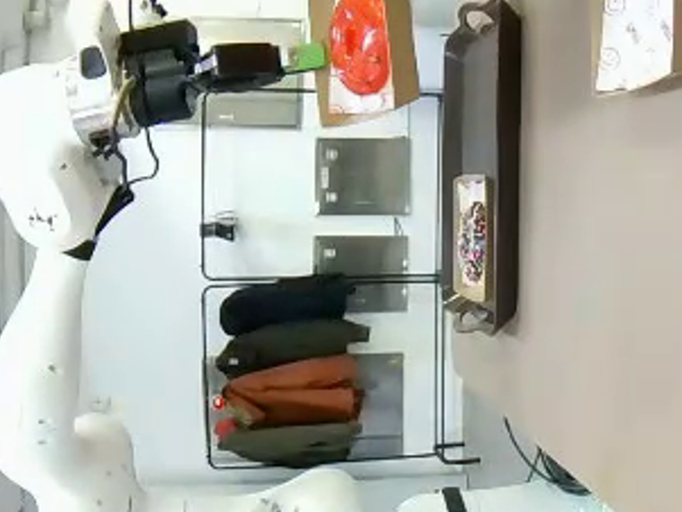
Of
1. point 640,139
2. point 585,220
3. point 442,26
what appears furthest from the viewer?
point 442,26

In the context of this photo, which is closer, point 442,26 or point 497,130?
point 497,130

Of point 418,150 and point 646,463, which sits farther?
point 418,150

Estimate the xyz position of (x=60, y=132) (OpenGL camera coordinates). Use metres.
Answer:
(-0.255, 0.111, -0.708)

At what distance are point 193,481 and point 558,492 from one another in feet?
12.075

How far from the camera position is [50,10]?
435.6 cm

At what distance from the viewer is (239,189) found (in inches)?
173.58

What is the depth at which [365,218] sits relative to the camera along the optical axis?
175.18 inches

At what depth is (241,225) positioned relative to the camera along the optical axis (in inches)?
173.83

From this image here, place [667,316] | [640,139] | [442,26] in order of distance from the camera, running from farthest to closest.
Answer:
[442,26] > [640,139] > [667,316]

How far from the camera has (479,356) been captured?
106.2 centimetres

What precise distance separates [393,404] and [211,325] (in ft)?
3.581

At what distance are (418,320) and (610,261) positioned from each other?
152.91 inches

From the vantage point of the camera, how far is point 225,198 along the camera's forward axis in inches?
173.56

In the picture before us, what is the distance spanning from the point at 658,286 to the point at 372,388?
13.155 ft

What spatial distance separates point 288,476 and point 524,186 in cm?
375.5

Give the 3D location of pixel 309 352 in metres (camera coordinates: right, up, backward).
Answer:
(-0.172, -0.500, -4.289)

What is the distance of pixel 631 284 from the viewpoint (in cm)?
60.6

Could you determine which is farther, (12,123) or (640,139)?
(12,123)

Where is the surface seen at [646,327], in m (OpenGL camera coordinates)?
(0.226, -0.052, -0.577)

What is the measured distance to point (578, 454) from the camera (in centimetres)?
71.3

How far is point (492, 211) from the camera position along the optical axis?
0.891 m

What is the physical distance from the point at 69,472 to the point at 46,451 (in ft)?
0.131
